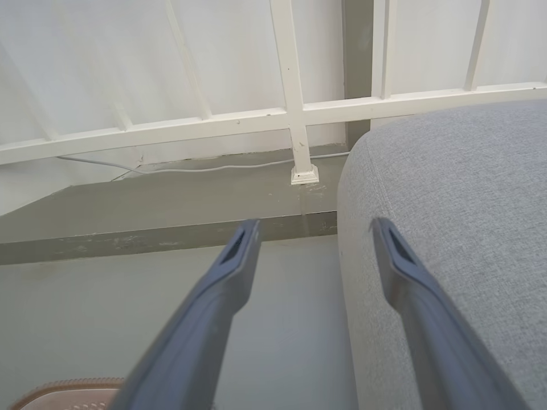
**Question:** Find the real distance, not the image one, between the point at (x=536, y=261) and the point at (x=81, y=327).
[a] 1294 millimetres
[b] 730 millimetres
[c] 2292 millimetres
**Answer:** b

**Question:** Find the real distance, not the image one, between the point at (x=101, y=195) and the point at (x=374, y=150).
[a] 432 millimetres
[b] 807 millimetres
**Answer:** b

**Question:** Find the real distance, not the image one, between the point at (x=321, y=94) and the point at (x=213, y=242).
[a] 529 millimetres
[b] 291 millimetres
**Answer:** a

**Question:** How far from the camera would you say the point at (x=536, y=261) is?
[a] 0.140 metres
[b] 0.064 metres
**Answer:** a

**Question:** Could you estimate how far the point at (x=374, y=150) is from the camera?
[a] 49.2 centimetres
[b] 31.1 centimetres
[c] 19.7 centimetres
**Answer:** b

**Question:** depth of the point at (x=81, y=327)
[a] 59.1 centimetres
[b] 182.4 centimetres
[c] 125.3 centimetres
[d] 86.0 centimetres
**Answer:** a

